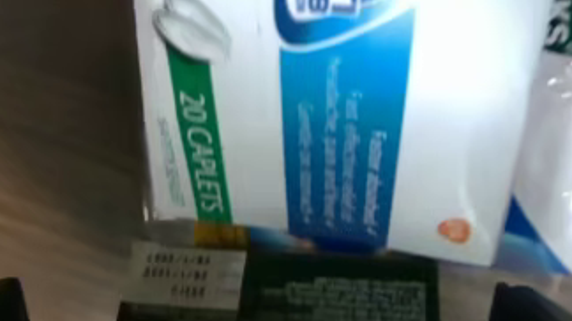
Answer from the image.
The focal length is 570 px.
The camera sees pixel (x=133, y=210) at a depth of 169 mm.
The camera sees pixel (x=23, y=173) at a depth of 170 mm.
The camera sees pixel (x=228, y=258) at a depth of 120 mm.
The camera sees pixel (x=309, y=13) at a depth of 76 mm.
